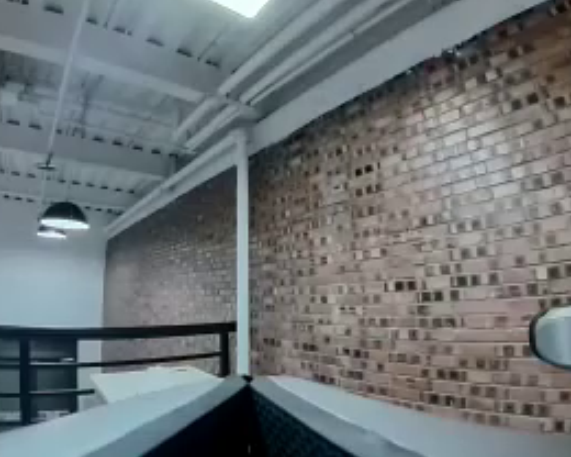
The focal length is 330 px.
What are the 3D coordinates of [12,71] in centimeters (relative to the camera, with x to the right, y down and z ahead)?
(-224.0, -131.4, 205.5)

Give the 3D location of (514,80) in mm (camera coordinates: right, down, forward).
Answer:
(1074, -672, 1320)

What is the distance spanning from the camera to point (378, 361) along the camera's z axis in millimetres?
1717

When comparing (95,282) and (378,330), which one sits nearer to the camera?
(378,330)

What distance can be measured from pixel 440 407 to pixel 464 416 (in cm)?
12.3

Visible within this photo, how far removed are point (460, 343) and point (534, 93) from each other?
1.172 meters

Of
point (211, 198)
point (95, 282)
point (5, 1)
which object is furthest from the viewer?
point (95, 282)

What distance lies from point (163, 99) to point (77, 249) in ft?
14.339

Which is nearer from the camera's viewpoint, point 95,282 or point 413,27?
point 413,27

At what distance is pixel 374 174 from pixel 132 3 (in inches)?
74.98

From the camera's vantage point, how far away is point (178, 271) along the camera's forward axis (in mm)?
3765

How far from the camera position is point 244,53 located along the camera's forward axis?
241.5 cm

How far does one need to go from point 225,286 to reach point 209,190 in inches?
42.32

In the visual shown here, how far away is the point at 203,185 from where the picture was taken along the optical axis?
352.5 centimetres

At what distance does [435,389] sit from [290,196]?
5.075 feet

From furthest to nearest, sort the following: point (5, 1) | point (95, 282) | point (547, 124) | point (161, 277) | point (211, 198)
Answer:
1. point (95, 282)
2. point (161, 277)
3. point (211, 198)
4. point (5, 1)
5. point (547, 124)

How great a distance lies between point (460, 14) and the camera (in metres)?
1.504

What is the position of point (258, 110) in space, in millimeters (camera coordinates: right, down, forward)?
(-226, -1018, 2760)

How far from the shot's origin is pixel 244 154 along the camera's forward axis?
8.750 feet

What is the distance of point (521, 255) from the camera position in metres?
1.275

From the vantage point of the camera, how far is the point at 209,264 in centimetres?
322.2

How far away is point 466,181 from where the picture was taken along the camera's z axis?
148.2 cm
